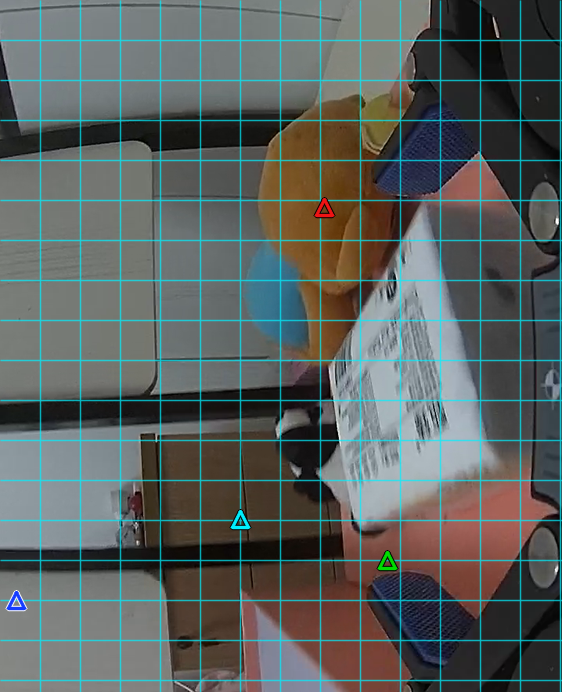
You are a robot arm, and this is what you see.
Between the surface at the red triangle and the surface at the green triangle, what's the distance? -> 22.5 cm
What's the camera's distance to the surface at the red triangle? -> 29.9 cm
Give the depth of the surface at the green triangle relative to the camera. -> 36.1 cm
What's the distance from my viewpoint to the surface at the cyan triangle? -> 93.1 cm
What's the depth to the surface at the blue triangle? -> 44.7 cm
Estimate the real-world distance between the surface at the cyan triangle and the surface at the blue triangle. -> 51.5 cm
